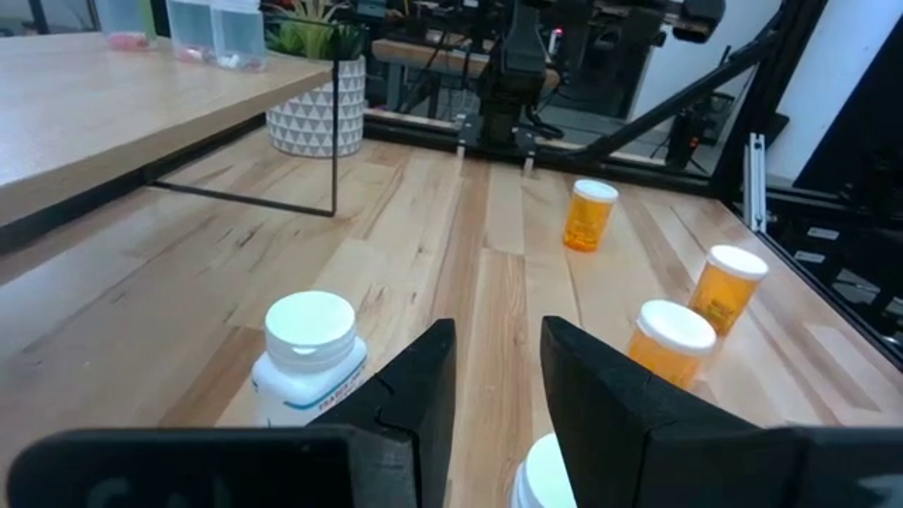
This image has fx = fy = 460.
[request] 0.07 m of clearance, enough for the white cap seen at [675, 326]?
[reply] yes
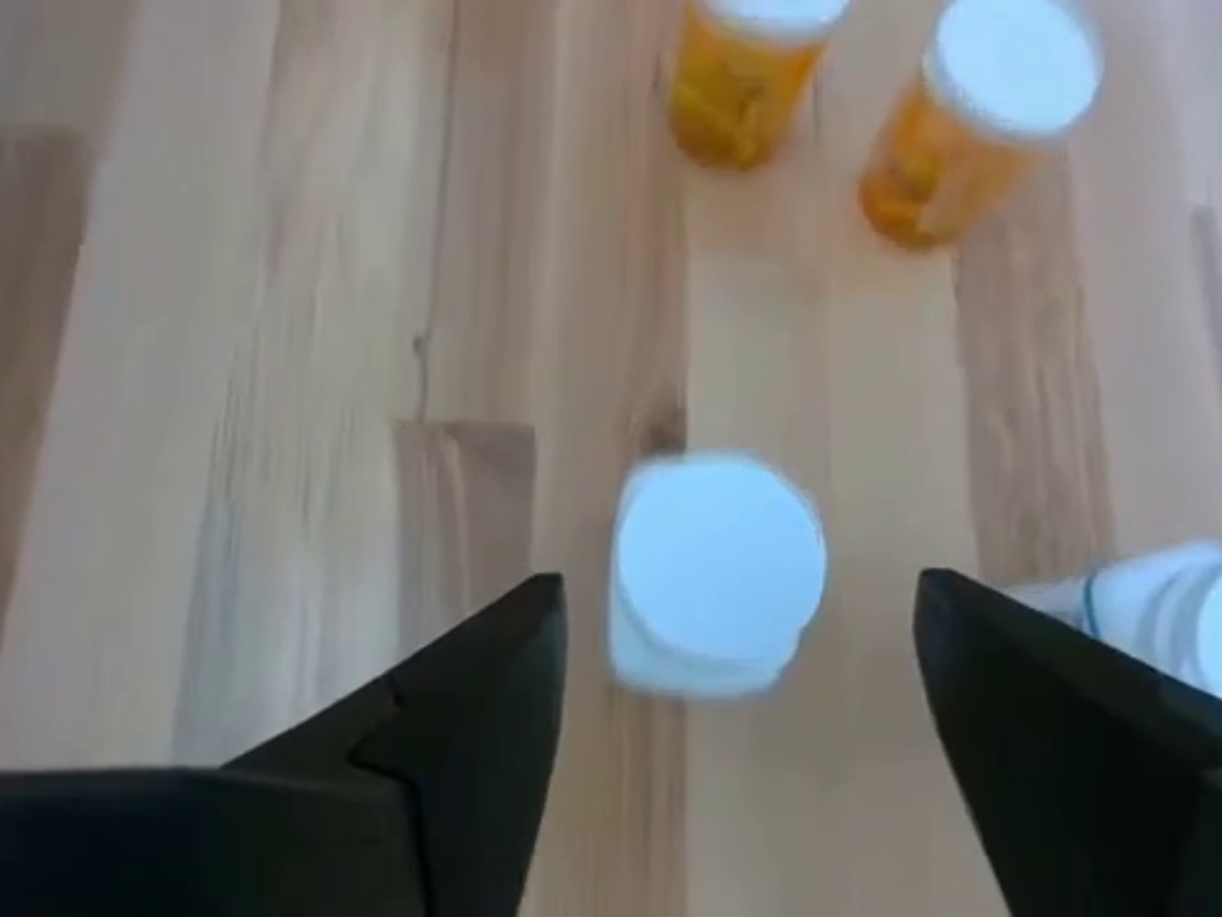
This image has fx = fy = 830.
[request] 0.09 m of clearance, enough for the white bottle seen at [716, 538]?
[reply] yes
